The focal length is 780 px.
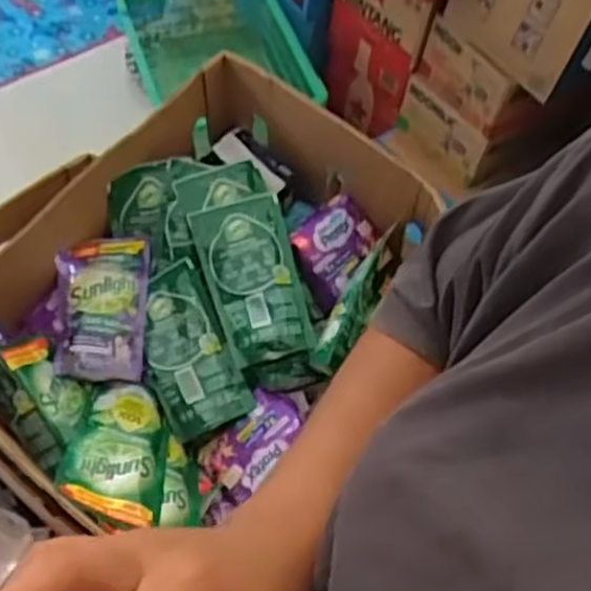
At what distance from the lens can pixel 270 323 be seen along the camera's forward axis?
27.73 inches

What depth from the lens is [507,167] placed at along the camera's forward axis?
1711mm

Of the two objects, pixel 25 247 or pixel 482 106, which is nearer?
pixel 25 247

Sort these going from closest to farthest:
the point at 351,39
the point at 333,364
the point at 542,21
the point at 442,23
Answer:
the point at 333,364
the point at 542,21
the point at 442,23
the point at 351,39

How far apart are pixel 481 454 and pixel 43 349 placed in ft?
1.703

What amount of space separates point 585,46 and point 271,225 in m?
0.891

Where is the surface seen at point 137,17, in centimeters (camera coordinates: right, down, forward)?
(-36.3, -63.5, 180.6)

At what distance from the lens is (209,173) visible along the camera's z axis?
75.5cm

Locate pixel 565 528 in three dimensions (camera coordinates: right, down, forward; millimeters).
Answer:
(83, 72, 246)

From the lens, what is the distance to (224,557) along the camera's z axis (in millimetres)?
301

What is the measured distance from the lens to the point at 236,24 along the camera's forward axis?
6.116ft

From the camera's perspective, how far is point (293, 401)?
2.386 feet

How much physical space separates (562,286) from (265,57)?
1.657m

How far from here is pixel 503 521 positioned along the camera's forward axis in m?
0.261

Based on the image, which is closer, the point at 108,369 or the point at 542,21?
the point at 108,369

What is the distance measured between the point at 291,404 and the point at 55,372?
0.212m

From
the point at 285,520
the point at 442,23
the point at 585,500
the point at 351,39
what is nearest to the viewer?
the point at 585,500

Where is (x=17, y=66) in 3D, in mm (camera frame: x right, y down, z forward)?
(-727, -598, 2035)

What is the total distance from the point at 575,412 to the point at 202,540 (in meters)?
0.150

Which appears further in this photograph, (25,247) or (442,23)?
(442,23)

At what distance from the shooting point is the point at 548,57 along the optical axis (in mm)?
1373

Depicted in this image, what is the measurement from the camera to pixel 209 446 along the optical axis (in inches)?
27.56

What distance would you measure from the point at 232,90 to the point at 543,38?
79.2cm
